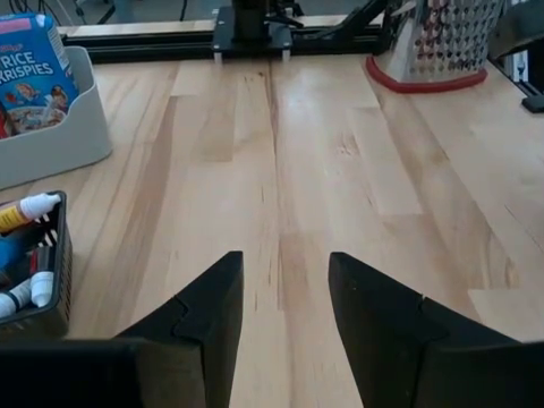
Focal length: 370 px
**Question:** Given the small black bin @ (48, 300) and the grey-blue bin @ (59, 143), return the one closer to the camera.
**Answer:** The nearer one is the small black bin.

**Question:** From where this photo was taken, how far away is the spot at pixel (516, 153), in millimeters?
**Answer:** I'd say 408 mm.

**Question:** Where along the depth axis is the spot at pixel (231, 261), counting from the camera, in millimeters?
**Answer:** Estimated at 98 mm.

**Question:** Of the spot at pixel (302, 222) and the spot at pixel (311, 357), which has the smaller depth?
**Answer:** The spot at pixel (311, 357) is nearer the lens.

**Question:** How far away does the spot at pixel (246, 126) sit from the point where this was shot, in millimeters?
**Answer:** The spot at pixel (246, 126) sits about 446 mm away.

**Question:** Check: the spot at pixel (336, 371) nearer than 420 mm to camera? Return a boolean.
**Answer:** true

